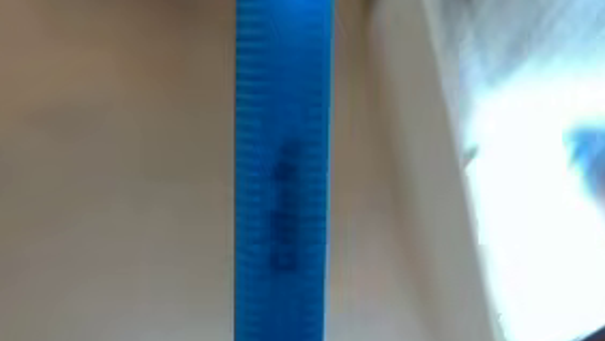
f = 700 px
The spot at pixel <194, 114> is how far from the camera? [cm]
29.3 centimetres
Tell which is farther away: the spot at pixel <355, 221> or the spot at pixel <408, 31>.
the spot at pixel <355, 221>
Which is at less depth: the spot at pixel <112, 116> or the spot at pixel <460, 125>?
the spot at pixel <460, 125>
